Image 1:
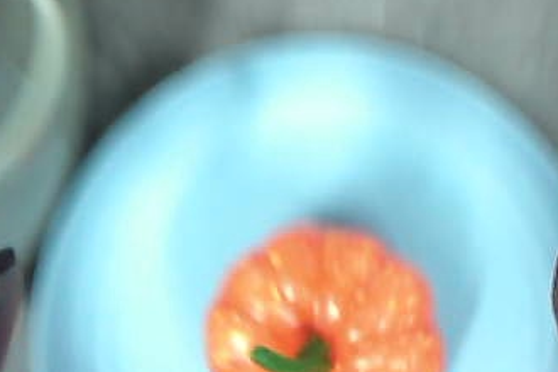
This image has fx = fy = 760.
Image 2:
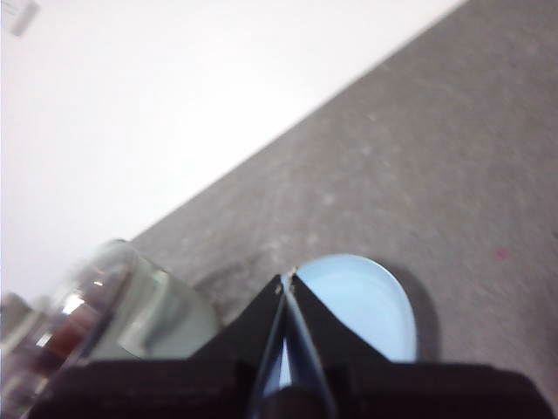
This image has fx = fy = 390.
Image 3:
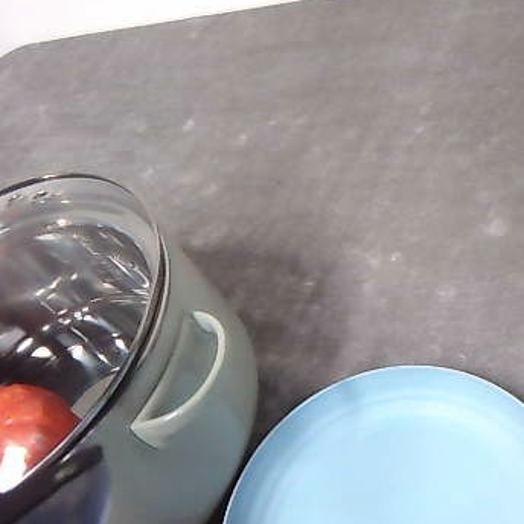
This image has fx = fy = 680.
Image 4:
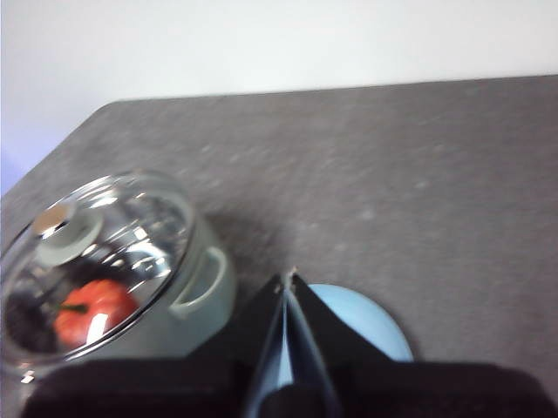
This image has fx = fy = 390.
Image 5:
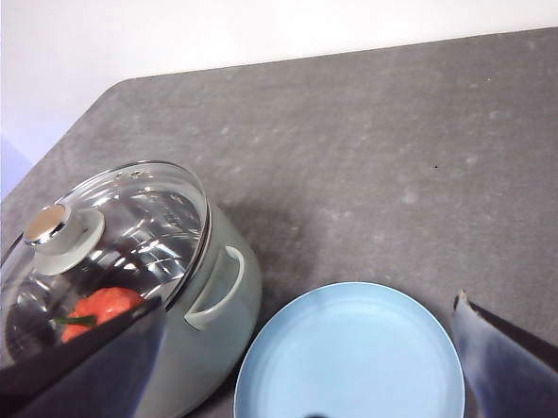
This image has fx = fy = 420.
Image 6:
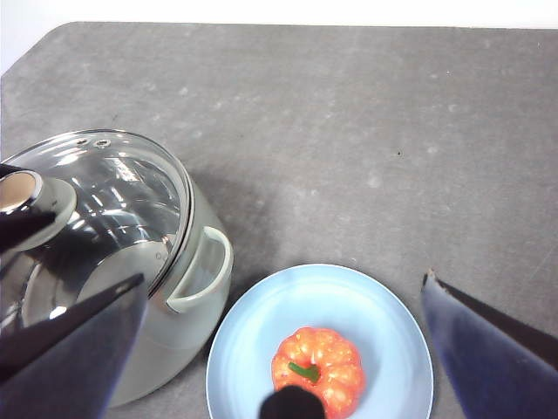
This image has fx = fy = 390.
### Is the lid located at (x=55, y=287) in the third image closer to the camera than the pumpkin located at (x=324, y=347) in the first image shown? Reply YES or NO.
NO

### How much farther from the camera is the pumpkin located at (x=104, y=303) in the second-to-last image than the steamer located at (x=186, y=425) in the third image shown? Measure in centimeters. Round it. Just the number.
6

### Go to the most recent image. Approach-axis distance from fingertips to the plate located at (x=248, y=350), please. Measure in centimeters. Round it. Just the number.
20

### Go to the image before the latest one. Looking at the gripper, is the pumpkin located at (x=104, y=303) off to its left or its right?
left

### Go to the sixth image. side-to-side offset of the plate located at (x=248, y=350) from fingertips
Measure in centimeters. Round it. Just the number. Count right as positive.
-4

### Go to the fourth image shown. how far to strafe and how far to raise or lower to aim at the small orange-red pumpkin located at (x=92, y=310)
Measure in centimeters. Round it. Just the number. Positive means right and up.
-20, -17

